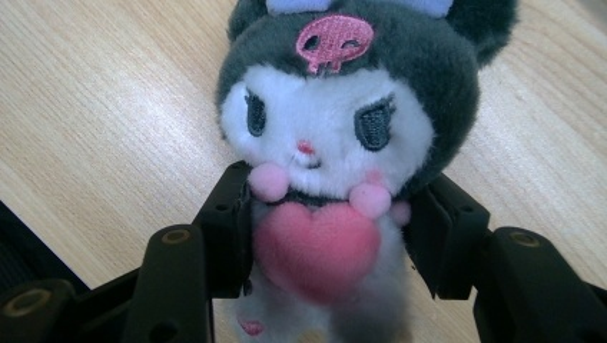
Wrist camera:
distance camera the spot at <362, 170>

about 6.4 centimeters

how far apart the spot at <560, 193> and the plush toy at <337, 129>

about 11.1 centimeters

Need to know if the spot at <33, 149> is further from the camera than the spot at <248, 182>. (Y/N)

Y

